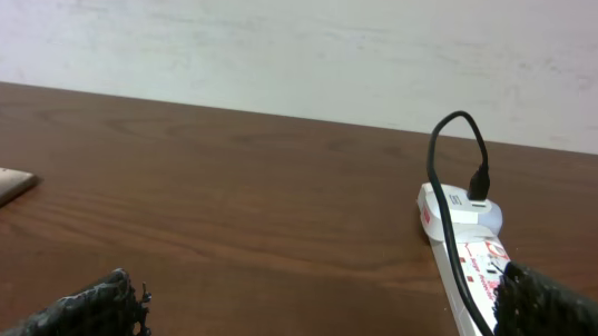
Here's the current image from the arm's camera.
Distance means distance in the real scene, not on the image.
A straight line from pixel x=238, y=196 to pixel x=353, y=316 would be 189 mm long.
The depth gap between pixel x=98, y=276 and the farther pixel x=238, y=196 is 107 mm.
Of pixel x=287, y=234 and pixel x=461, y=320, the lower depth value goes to pixel x=461, y=320.
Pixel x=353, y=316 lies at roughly 278 mm from the camera.
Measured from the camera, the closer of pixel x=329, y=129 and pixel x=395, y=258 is pixel x=395, y=258.
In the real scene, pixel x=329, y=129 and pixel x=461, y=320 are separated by 355 mm, point to point.
